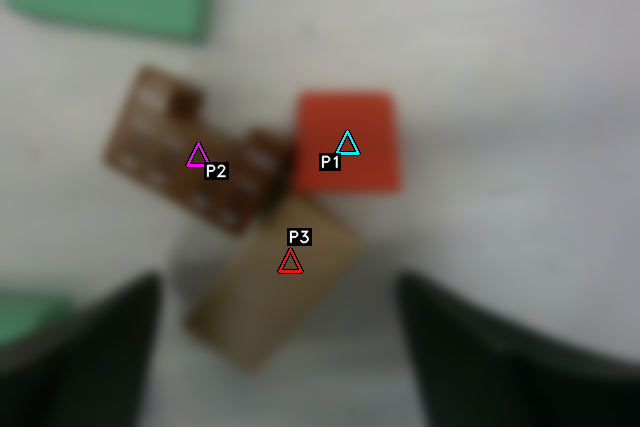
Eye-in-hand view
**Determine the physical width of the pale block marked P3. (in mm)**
29 mm

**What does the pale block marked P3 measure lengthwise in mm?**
59 mm

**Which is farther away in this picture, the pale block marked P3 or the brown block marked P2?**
the pale block

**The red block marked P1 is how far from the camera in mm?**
125 mm

